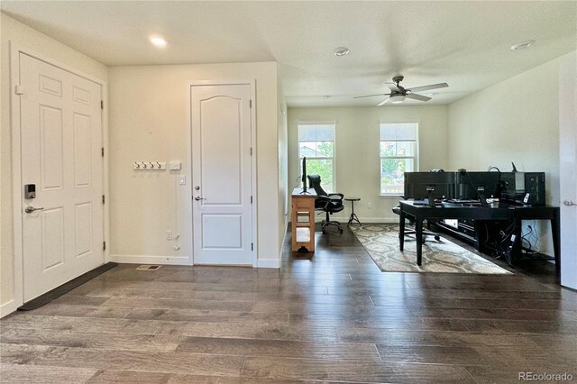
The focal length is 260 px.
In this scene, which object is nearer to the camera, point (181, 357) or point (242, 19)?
point (181, 357)

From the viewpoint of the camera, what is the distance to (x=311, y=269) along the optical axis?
3.29m

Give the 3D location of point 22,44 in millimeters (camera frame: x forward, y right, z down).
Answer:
(2404, -2462, -1362)

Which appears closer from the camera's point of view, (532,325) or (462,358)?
(462,358)

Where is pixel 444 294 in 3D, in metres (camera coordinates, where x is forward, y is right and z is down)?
(2.56, 1.54, 1.01)

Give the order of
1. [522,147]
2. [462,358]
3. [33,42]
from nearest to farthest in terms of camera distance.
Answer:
[462,358], [33,42], [522,147]

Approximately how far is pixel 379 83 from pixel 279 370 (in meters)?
4.31

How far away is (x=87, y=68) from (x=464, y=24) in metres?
4.17

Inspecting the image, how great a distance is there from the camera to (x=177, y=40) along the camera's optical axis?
275 cm

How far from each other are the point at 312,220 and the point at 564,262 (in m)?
2.82

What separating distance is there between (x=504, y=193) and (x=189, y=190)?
4.38m

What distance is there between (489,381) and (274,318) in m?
1.43

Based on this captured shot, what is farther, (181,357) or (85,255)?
(85,255)

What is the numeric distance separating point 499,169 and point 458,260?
82.7 inches

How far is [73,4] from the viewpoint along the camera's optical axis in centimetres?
217

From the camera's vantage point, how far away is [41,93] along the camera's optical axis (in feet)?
8.46

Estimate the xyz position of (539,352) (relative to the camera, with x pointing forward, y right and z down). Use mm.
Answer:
(1716, 1656, 1061)

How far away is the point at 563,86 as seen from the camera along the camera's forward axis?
8.60 ft

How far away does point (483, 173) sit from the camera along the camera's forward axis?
12.5ft

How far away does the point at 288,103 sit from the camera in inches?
223

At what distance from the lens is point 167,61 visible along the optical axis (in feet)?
10.8

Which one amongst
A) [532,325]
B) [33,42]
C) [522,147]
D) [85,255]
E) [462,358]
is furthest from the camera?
[522,147]

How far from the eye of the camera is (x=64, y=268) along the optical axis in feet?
9.44
